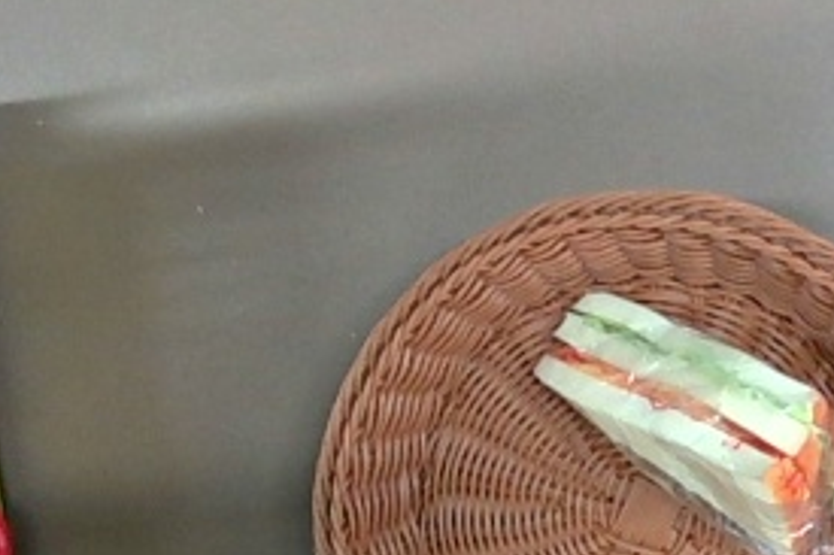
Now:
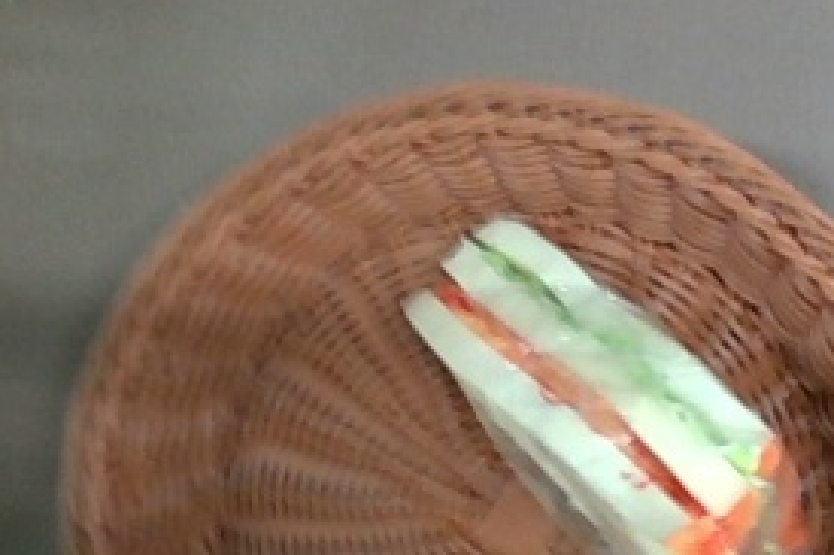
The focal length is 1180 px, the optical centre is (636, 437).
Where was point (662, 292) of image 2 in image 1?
[717, 321]
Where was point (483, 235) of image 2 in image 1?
[579, 306]
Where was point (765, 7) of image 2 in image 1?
[748, 99]
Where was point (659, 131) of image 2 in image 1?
[693, 206]
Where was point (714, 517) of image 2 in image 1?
[790, 457]
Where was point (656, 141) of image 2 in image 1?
[692, 213]
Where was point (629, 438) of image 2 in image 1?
[719, 418]
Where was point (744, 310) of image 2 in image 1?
[780, 322]
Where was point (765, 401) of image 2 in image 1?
[811, 382]
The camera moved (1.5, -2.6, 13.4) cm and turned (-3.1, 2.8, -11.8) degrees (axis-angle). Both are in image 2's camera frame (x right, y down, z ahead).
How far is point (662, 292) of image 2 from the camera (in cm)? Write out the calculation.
In image 1: (717, 321)
Lens distortion: small
With the camera's turn undone = (717, 321) rotated by (3.1, -2.8, 11.8) degrees = (689, 270)
Disparity in x = 689 − 662 = 27 px
Pixels from centre = 689 − 636 = 53 px
Depth = (focal length × move right − pixels from centre × move ahead) / disparity = (1180 × 1.5 − 53 × 13.4) / 27 = (1770 − 710.2) / 27 = 1059.8 / 27 = 39.3 cm
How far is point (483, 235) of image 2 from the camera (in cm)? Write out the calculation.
In image 1: (579, 306)
Lens distortion: small
With the camera's turn undone = (579, 306) rotated by (3.1, -2.8, 11.8) degrees = (556, 226)
Disparity in x = 556 − 483 = 73 px
Pixels from centre = 556 − 636 = -80 px
Depth = (focal length × move right − pixels from centre × move ahead) / disparity = (1180 × 1.5 − (-80) × 13.4) / 73 = (1770 − (-1072)) / 73 = 2842 / 73 = 38.9 cm
